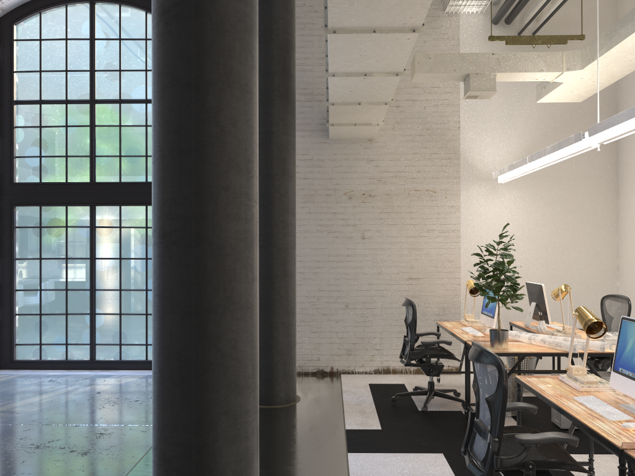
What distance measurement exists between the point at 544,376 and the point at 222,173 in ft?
8.62

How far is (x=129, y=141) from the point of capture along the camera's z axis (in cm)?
742

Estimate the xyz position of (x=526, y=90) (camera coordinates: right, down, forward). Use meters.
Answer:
(2.65, -1.99, 6.98)

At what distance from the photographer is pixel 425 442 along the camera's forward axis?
454 cm

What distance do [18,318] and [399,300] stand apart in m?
5.11

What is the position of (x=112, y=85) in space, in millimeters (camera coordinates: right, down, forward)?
(-2768, -2179, 7426)

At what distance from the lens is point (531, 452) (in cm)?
304

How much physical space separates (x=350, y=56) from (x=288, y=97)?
180cm

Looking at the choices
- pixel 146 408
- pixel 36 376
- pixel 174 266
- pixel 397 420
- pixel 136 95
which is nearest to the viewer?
pixel 174 266

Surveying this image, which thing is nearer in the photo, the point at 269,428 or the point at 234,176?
the point at 234,176

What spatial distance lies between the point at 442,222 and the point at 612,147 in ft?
7.68

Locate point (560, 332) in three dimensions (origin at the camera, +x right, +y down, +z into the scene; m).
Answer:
(2.36, 0.84, 5.34)

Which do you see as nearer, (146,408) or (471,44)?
(146,408)

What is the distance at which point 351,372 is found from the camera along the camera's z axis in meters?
7.01

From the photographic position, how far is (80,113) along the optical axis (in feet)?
24.4

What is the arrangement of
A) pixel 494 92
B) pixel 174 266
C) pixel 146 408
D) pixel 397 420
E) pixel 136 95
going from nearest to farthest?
1. pixel 174 266
2. pixel 494 92
3. pixel 397 420
4. pixel 146 408
5. pixel 136 95

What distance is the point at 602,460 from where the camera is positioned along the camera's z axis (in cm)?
414

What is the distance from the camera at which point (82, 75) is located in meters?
7.44

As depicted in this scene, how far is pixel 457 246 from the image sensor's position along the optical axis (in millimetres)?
6989

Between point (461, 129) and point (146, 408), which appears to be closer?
point (146, 408)

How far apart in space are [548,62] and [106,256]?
578 cm

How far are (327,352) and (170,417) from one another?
4580mm

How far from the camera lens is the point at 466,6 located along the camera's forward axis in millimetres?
6851
